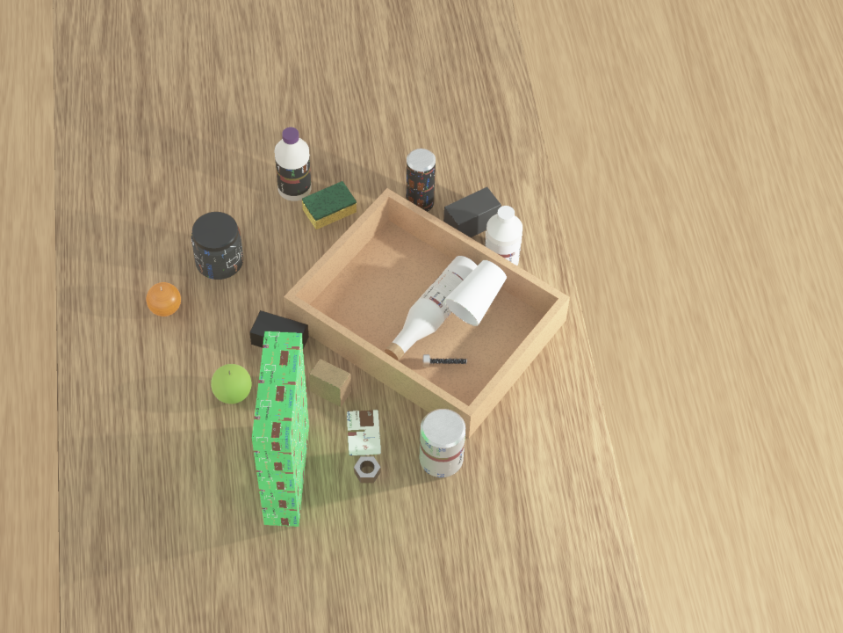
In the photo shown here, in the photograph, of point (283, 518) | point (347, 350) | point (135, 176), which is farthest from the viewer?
point (135, 176)

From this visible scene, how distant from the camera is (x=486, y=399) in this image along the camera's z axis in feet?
8.924

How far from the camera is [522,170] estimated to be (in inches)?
121.29

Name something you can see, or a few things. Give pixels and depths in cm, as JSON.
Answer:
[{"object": "bottle", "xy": [505, 234], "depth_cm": 286.0}]

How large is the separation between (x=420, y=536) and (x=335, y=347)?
0.386m

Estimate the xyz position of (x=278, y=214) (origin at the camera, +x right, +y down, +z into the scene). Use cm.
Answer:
(-26.6, -19.1, 301.3)

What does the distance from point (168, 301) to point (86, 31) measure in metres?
0.724

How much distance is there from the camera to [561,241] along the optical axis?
9.810 ft

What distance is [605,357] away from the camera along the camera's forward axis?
3.903 meters

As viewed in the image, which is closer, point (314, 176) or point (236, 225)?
point (236, 225)

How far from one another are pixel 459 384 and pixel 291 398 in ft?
1.463

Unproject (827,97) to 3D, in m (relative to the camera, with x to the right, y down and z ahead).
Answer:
(1.098, -0.592, 4.373)

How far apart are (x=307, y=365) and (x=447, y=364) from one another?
0.803ft

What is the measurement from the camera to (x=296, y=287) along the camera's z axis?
2.832 meters

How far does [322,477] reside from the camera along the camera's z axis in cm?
271.1

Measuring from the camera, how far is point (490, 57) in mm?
3237

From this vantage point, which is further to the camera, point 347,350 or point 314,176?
point 314,176

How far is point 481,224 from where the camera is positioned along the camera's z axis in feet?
9.761
